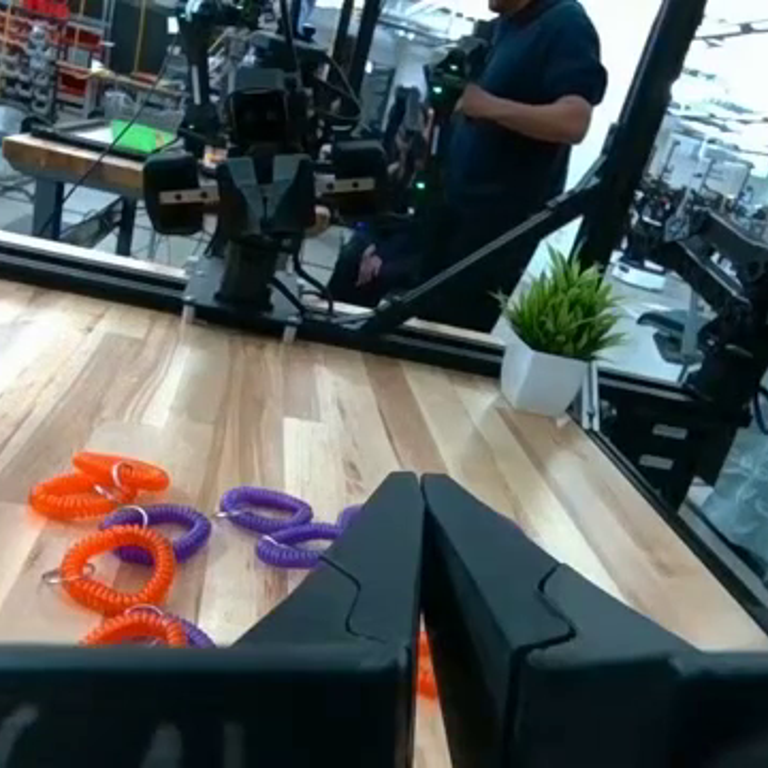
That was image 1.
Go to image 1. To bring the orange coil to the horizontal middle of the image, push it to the right.
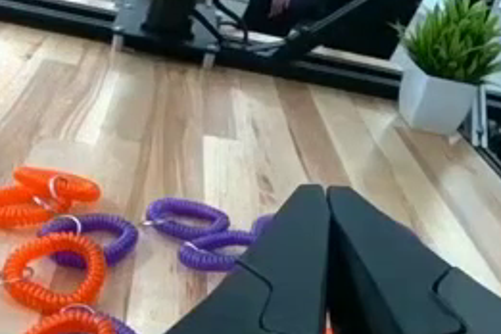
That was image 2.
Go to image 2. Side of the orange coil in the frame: left.
